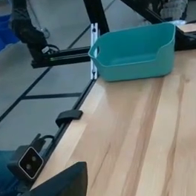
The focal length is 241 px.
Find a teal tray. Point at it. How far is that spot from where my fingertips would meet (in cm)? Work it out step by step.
Where the fingertips would meet: pixel (150, 170), depth ~ 10.9 cm
Teal tray: pixel (134, 52), depth ~ 63.7 cm
Ahead = object depth - fingertip depth = 63.7 - 10.9 = 52.8 cm
Right of the fingertips ~ 0.9 cm
Down from the fingertips ~ -22.3 cm
Total distance = sqrt(ahead**2 + right**2 + down**2) = sqrt(52.8**2 + 0.9**2 + (-22.3)**2) = 57.3 cm
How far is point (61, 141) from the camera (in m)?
0.47
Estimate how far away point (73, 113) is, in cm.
51.7
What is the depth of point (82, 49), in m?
0.74
